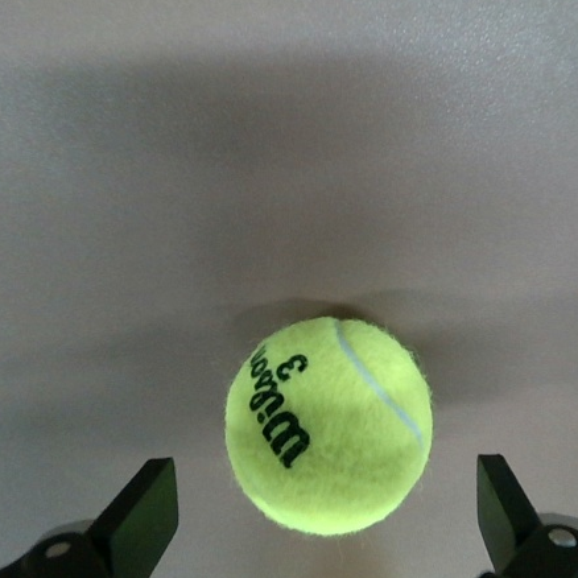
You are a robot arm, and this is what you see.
Where in the image can you see the yellow-green tennis ball?
Answer:
[329, 424]
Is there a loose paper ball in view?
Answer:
No
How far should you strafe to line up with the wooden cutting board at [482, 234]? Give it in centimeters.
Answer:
The camera can't see the wooden cutting board from here.
